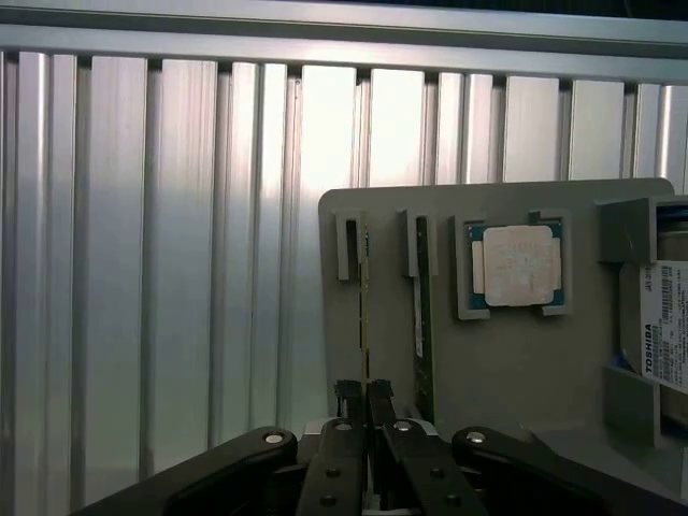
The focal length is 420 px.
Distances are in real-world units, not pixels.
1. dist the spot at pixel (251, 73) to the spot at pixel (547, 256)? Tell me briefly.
Close to 19.4 centimeters.
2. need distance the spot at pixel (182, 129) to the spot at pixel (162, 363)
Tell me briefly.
Around 13.6 centimeters, point to point.
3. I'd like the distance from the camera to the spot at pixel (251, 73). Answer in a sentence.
That's 24.2 centimeters.
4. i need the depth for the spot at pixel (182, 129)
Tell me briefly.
About 24.2 centimeters from the camera.
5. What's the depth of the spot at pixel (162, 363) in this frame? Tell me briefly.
About 24.3 centimeters from the camera.
